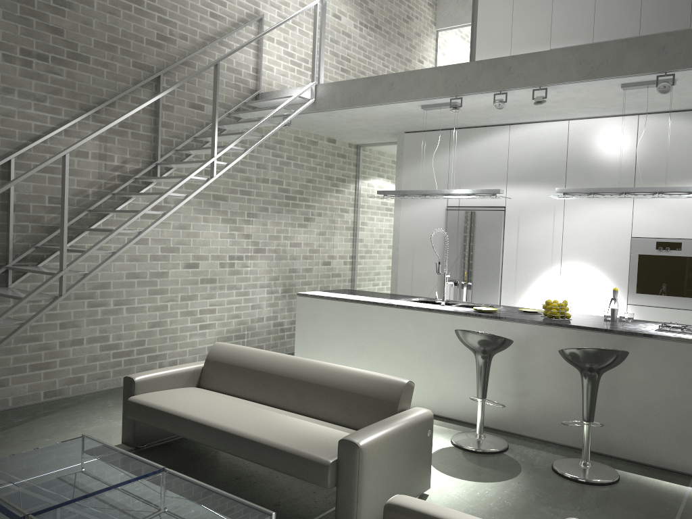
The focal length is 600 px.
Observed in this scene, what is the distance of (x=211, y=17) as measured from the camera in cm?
666

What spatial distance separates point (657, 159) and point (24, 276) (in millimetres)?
6090

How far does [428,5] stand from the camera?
10.6 metres

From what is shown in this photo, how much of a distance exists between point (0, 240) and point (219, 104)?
112 inches

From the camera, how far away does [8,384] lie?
5.12 m

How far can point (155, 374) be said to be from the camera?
4397mm

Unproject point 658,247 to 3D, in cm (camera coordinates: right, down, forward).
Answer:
(317, -12, 607)

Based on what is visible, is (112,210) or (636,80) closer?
(636,80)

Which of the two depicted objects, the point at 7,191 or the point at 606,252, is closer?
the point at 7,191

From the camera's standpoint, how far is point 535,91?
5487 mm

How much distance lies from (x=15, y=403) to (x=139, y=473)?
2575 millimetres

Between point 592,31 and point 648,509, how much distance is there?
6.93 m

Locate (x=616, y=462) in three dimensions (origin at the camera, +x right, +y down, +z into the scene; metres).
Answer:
(2.02, 1.52, 4.48)

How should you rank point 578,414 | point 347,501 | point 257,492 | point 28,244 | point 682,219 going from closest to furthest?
point 347,501
point 257,492
point 578,414
point 28,244
point 682,219

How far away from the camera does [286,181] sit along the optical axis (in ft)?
25.6

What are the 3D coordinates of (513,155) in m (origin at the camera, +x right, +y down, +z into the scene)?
(1.94, -1.21, 6.96)

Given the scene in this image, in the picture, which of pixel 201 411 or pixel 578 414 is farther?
pixel 578 414

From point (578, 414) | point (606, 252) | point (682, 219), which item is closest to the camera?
point (578, 414)

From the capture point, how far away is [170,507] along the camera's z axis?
2.88 m

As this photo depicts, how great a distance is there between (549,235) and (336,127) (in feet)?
9.72

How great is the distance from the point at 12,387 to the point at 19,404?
0.57ft

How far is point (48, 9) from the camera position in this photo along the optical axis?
5220 millimetres

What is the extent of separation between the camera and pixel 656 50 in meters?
4.73
